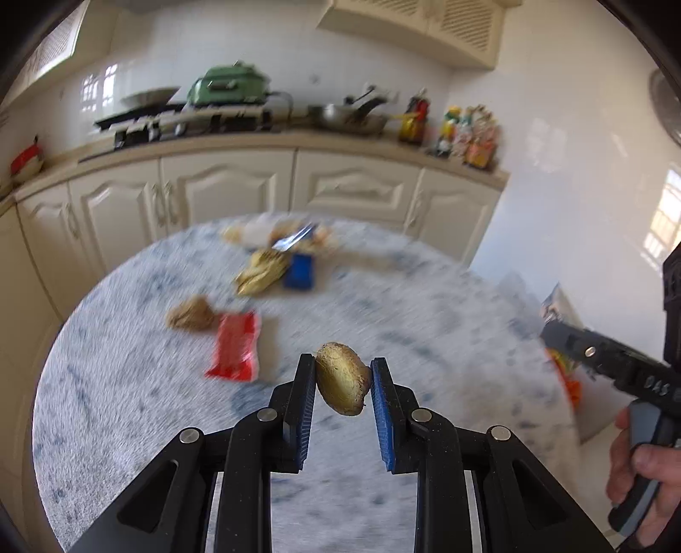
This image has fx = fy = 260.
Is the pale bag located at (x=272, y=234) nearer than 20 inches to the camera or not? (yes/no)
yes
Tell me if the blue wrapper located at (x=299, y=269) is farther away than the point at (x=267, y=81). (yes/no)
no
I'm trying to figure out how much farther back the point at (x=192, y=143) is than the point at (x=548, y=399). Any idea in inches? Leave out the unit.
14.8
From the camera, how far is the round marbled table located at (x=425, y=306) in inches? Leave out the unit.
11.3
Tell me the distance between the camera and the point at (x=238, y=202). I need it in inches. Leave out the unit.
29.4
